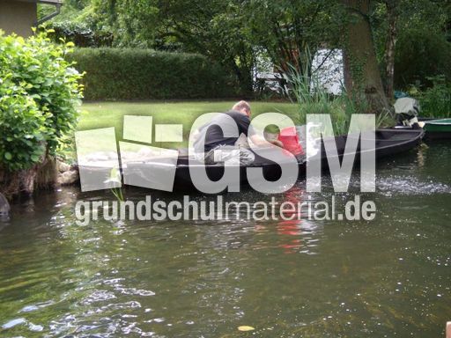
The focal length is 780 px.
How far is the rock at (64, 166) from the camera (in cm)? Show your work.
Opposite edges: (56, 166), (71, 166)
Real size ~ 16.6 cm
Apparent size = 71 - 56 = 15 px
Distance from the camera = focal length * real size / apparent size = 780 * 16.6 / 15 = 863.2 cm
